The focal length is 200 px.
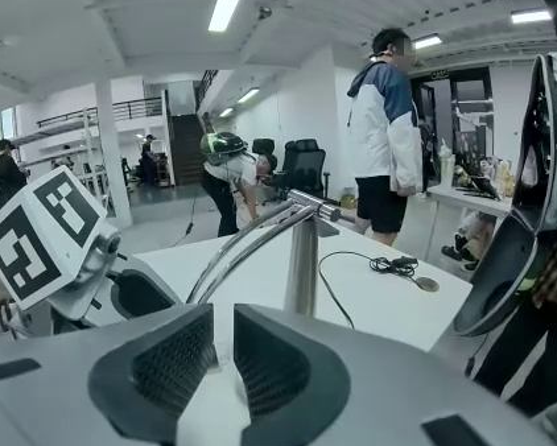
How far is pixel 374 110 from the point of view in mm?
958

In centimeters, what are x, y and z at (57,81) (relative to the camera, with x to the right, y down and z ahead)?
(-322.7, -216.7, 135.3)

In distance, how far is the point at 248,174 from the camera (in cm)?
162.6

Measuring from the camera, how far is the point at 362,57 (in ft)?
9.307

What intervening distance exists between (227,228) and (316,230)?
1713 millimetres

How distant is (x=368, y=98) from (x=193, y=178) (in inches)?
200.83

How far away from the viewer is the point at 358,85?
1005mm

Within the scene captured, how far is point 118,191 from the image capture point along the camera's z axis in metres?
2.590

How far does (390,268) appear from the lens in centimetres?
55.5

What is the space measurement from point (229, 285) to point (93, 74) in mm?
3680

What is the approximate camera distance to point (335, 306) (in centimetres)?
44.1

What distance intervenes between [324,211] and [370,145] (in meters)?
1.033

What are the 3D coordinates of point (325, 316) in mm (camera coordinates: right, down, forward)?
(103, 195, 416)

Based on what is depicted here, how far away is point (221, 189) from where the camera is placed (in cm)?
170.6

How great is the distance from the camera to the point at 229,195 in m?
1.764

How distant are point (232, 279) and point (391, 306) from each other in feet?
1.270

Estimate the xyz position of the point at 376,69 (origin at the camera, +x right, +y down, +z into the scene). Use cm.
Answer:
(58.5, -80.3, 90.3)
